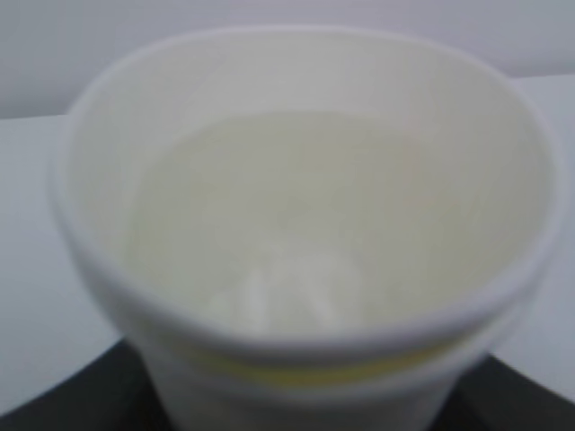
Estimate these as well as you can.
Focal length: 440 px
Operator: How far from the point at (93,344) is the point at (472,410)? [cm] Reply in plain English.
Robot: Just about 12.4 cm.
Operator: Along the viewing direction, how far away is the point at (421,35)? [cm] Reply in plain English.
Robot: The camera is 34.1 cm from the point at (421,35).
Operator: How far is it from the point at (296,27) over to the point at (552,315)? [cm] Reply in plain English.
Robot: Around 24.1 cm.
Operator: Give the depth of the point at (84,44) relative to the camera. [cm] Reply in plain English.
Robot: I'd say 29.0 cm.
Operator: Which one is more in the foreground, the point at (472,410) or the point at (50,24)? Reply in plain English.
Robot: The point at (472,410).
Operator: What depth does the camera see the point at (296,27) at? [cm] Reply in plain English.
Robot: 31.3 cm.
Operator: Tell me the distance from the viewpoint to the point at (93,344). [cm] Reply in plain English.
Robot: Around 14.7 cm.
